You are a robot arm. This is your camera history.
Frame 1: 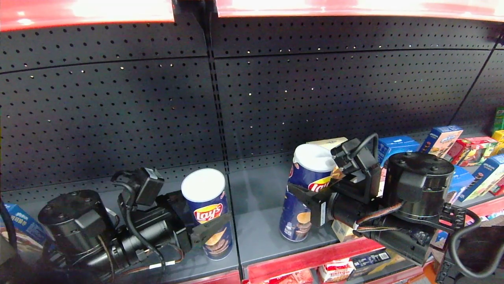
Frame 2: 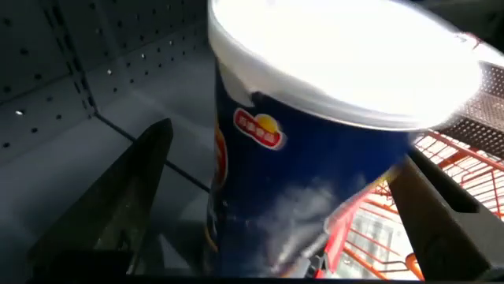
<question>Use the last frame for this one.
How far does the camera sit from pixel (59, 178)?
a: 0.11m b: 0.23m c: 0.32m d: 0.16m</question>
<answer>b</answer>
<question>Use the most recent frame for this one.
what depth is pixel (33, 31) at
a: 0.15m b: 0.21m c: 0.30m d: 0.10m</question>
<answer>b</answer>
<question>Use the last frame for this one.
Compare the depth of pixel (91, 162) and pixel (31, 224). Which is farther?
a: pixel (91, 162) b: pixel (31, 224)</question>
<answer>a</answer>
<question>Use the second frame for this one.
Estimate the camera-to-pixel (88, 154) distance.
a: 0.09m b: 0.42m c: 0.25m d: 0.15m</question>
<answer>c</answer>
